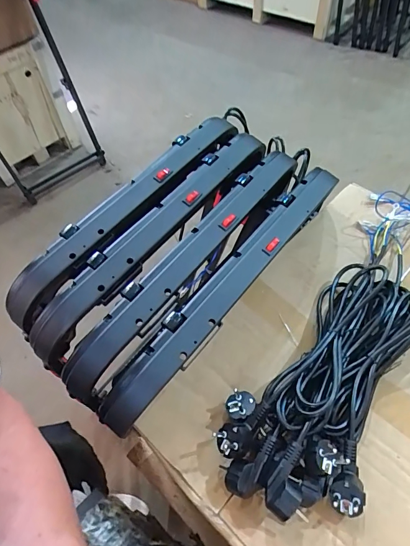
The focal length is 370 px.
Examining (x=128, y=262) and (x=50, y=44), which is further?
(x=50, y=44)

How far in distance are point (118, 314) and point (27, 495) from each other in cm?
19.3

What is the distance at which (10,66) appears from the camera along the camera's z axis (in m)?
1.905

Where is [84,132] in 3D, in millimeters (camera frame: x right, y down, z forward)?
(-725, -845, 2215)

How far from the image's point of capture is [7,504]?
12.68 inches

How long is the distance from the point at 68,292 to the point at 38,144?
2.050 metres

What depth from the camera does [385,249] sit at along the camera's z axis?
57.5 cm

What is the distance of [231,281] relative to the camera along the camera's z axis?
454 millimetres

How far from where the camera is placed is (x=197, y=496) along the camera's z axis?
41.6 cm

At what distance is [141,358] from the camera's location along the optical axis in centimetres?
40.6

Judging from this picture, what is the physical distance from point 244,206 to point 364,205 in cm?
24.4

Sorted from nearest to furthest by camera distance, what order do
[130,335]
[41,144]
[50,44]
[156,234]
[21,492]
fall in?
[21,492] → [130,335] → [156,234] → [50,44] → [41,144]

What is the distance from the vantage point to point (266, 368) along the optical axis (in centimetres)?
50.1

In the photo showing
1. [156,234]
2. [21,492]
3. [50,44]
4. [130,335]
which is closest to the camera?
[21,492]

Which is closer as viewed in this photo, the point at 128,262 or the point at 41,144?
the point at 128,262

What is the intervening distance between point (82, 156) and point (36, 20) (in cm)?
70.6

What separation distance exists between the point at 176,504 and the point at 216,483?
0.259m

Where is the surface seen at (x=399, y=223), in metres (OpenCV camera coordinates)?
(0.306, -0.078, 0.582)

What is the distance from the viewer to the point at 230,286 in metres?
0.452

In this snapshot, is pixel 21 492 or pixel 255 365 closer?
pixel 21 492

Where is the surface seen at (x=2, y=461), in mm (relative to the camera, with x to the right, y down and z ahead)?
(-184, 172, 336)

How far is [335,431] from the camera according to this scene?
1.387 ft

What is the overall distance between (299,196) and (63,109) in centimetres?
212.1
